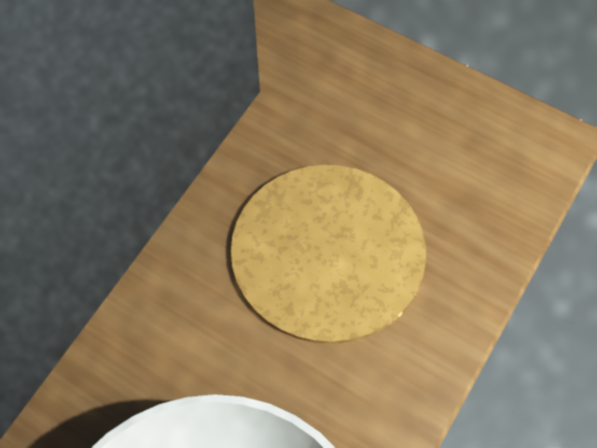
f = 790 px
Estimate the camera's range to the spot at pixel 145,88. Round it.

That's 33 centimeters.

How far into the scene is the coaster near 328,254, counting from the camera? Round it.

That's 40 centimeters.

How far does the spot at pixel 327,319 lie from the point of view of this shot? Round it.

Its depth is about 38 centimeters.

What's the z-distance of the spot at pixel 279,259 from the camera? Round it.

It's roughly 40 centimeters from the lens.

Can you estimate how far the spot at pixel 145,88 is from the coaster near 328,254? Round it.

That's roughly 13 centimeters.

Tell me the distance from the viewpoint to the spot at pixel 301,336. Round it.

Depth: 38 centimeters.

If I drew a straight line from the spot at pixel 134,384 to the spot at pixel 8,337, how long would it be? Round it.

Best guess: 7 centimeters.

